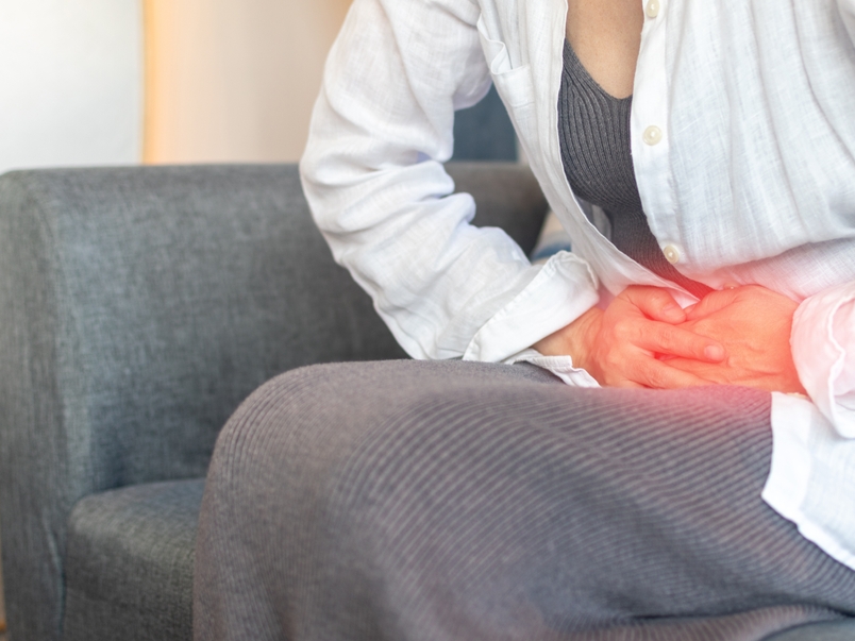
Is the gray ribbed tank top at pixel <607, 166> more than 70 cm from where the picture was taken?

Yep.

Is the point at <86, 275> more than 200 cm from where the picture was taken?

Nope.

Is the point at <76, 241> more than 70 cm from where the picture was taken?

Yep.

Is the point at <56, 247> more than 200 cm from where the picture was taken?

Nope.

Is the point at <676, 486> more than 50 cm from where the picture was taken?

Yep.

